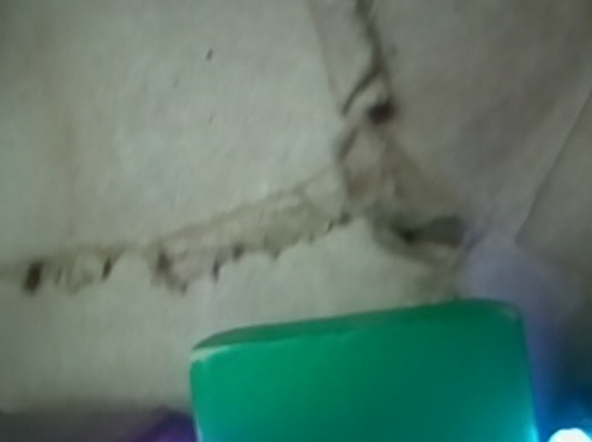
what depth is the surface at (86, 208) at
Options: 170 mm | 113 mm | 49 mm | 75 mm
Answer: 75 mm
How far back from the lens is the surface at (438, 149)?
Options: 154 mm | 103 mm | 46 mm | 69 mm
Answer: 69 mm
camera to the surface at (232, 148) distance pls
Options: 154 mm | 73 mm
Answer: 73 mm
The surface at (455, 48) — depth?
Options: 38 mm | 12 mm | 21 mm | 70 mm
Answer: 70 mm
